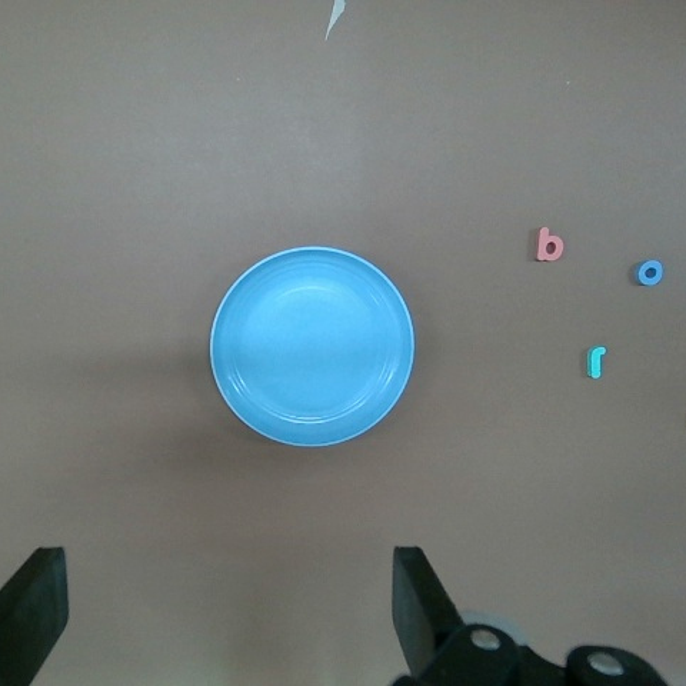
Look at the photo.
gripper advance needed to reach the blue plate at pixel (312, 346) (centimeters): 39
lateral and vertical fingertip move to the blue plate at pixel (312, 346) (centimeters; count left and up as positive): -6, 3
